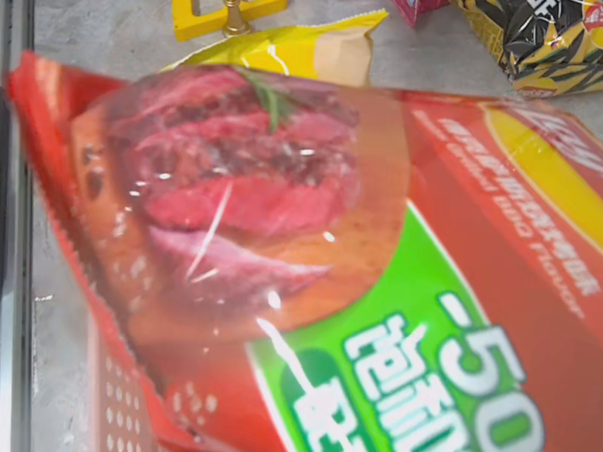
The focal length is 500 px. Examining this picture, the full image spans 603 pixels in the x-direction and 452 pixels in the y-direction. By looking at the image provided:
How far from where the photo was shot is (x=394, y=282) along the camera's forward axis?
9.1cm

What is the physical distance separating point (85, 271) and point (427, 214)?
6.9 cm

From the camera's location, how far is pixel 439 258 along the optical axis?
0.093 metres

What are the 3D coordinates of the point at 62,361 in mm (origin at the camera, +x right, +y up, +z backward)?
(-181, -96, -402)

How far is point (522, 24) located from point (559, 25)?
3.3 centimetres

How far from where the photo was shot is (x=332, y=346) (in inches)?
3.43

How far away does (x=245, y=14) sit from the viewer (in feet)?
1.837

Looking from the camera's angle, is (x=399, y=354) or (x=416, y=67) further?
(x=416, y=67)

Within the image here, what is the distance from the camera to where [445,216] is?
0.097m

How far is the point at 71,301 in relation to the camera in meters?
0.423

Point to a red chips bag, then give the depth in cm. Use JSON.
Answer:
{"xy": [420, 298], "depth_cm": 9.0}

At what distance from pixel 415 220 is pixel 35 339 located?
15.63 inches

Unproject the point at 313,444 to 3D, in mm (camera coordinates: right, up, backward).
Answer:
(2, -33, -81)

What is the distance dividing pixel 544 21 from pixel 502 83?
0.295 feet

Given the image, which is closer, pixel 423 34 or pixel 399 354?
pixel 399 354

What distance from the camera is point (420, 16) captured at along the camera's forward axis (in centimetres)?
57.2

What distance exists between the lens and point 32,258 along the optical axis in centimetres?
44.2
